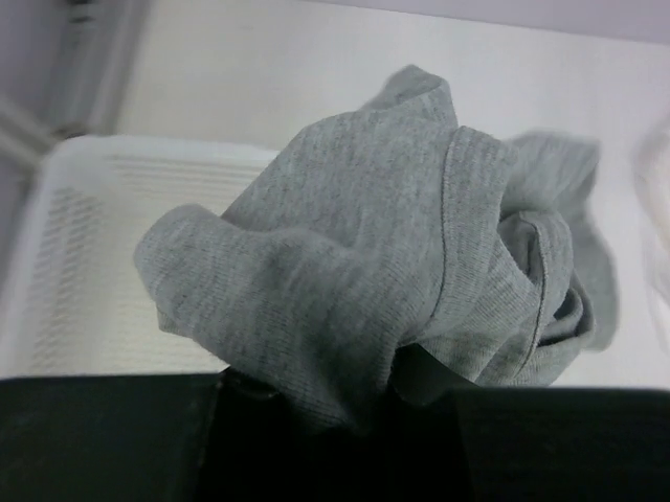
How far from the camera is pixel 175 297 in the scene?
0.080m

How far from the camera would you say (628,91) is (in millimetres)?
544

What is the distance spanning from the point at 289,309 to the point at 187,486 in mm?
49

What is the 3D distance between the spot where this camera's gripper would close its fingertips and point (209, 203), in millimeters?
374

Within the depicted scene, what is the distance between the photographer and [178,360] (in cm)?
44.9

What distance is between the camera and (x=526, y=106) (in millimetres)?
534

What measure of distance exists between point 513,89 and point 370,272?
55.7 cm

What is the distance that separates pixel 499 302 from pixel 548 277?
23 mm

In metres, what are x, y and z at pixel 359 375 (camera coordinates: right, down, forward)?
(0.004, 0.023, 0.075)

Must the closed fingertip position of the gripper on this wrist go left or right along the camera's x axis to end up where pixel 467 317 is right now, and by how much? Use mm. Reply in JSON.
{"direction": "right", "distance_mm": 28}

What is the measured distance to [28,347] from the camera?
356 millimetres

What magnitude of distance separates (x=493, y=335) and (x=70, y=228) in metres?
0.419

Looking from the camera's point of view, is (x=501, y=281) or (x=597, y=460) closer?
(x=597, y=460)

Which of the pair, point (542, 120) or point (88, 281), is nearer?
point (88, 281)

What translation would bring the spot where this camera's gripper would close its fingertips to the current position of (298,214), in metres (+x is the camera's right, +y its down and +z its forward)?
(-0.010, -0.027, -0.057)

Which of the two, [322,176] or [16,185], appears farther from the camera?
[16,185]

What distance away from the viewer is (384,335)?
0.076 metres

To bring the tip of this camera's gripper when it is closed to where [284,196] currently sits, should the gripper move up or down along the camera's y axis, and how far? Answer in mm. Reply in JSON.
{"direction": "up", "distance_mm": 32}

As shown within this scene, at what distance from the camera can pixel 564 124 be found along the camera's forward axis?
53.0 cm

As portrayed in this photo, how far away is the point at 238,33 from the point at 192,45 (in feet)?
0.207

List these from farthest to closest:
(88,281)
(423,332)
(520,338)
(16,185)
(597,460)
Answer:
1. (16,185)
2. (88,281)
3. (520,338)
4. (423,332)
5. (597,460)

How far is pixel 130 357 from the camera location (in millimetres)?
448

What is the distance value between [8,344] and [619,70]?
768 millimetres

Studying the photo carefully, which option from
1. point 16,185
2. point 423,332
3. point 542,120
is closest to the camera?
point 423,332

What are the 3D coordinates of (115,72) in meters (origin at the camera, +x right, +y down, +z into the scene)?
(-0.289, -0.231, 0.521)

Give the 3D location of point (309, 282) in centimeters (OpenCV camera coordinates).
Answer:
(-0.6, 0.6, 7.9)

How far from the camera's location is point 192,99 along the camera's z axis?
0.524 meters
